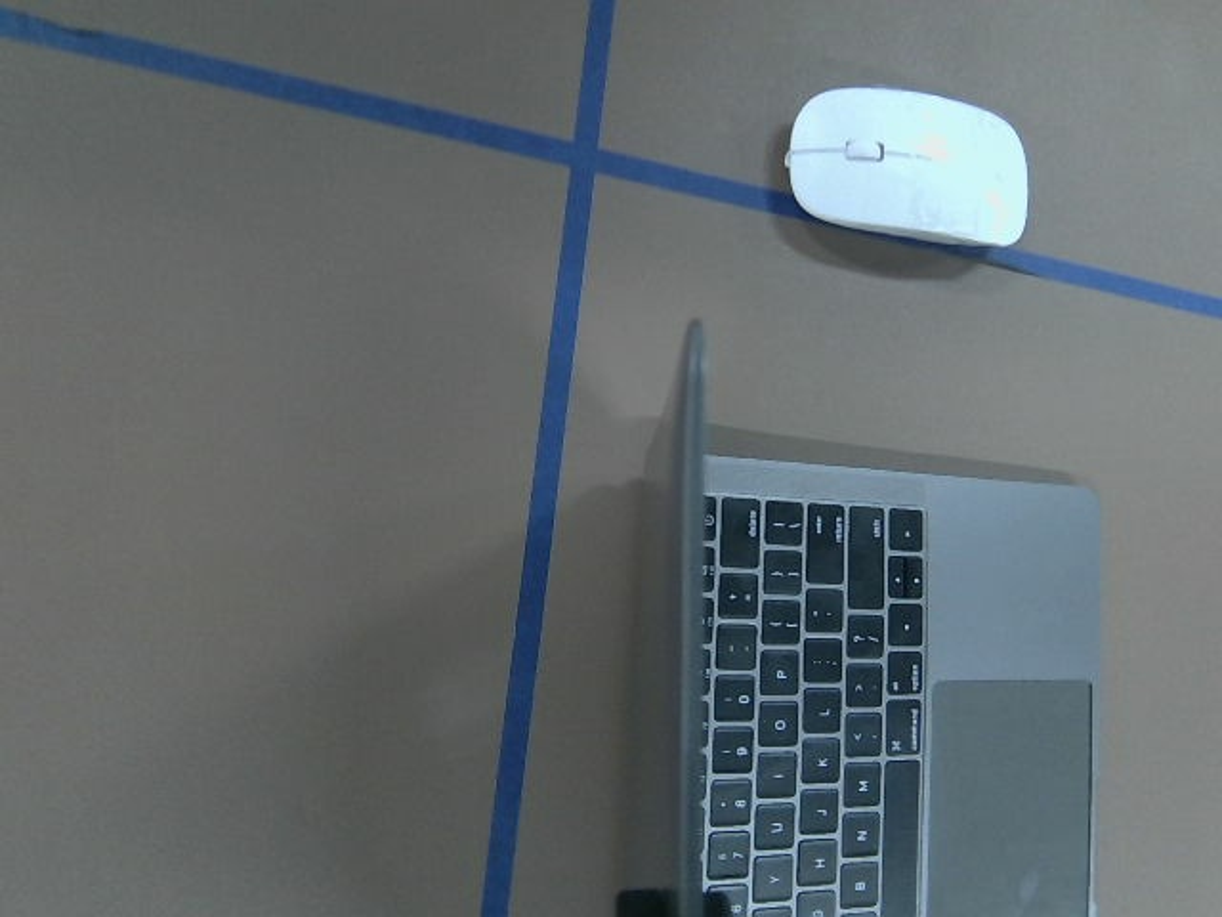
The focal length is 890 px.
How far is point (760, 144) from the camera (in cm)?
37.6
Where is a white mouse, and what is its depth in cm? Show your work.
Pixel: (884, 161)
Edges: (899, 235), (919, 94)
Apparent size = √((919 − 899)² + (235 − 94)²) = 142 px
Real size ≈ 6.2 cm
Distance = focal length × real size ÷ apparent size = 890 × 6.2 ÷ 142 = 38.9 cm
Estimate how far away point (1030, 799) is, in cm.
36.8
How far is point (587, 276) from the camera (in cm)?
35.2
